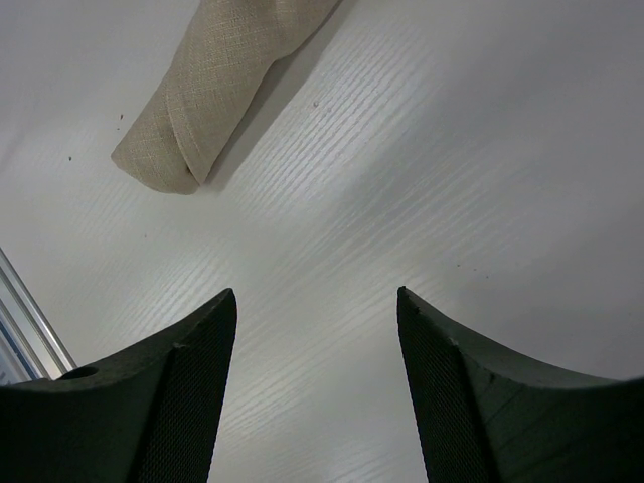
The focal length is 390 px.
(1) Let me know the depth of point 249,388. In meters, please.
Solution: about 0.264 meters
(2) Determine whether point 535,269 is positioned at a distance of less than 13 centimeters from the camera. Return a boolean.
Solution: false
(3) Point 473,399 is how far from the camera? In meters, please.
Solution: about 0.077 meters
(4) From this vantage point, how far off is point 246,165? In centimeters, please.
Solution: about 22.9 centimeters
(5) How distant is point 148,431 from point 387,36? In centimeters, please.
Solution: about 18.2 centimeters
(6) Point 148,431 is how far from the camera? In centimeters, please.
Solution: about 7.3 centimeters
